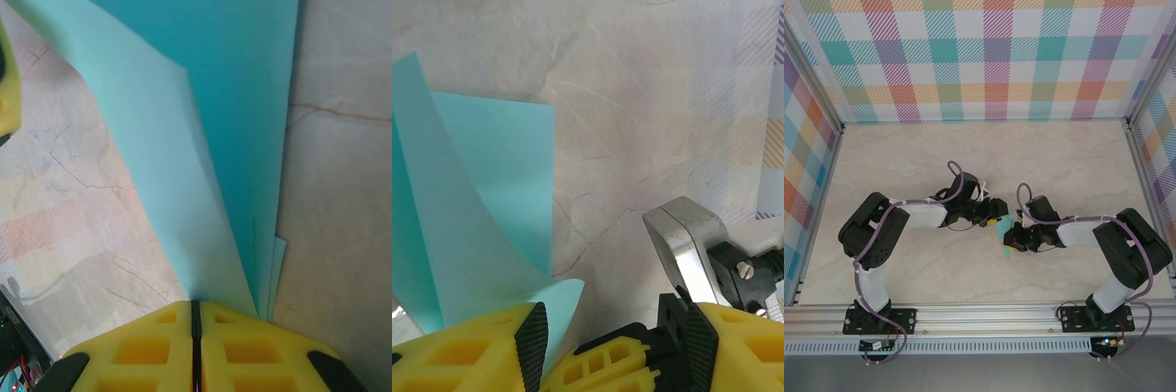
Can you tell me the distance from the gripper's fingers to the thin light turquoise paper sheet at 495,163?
6 centimeters.
